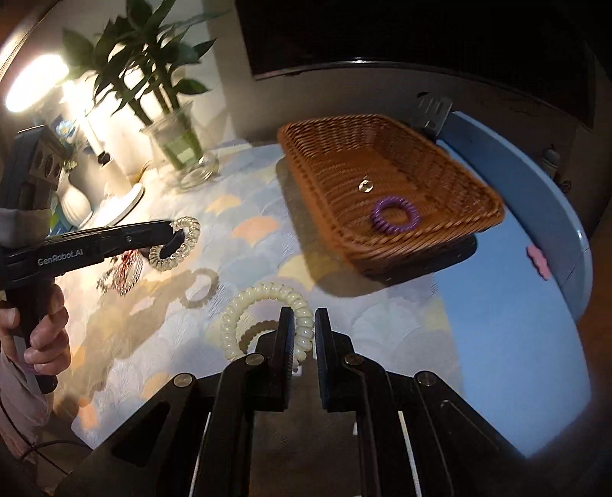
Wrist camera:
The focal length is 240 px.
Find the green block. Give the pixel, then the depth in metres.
I can't see the green block here.
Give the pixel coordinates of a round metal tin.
There isn't a round metal tin in this view.
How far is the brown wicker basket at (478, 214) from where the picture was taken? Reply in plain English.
Around 0.160 meters.
